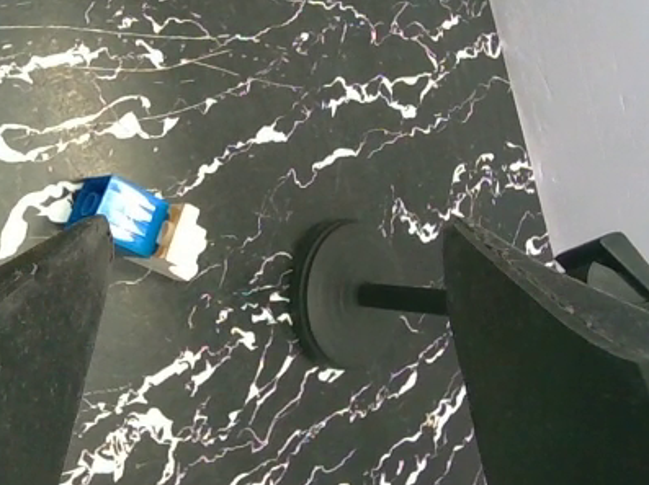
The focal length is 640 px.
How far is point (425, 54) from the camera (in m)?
0.581
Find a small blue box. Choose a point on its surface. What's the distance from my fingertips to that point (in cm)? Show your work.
Where the fingertips would meet: at (274, 235), depth ≈ 14.9 cm
Small blue box: at (136, 216), depth ≈ 33.7 cm
Ahead = object depth - fingertip depth = 33.7 - 14.9 = 18.8 cm
Right of the fingertips ≈ -7.4 cm
Down from the fingertips ≈ 1.5 cm
Straight-line distance = √(ahead² + right² + down²) = √(18.8² + (-7.4)² + 1.5²) = 20.3 cm
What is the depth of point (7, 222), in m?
0.324
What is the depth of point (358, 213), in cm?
50.2
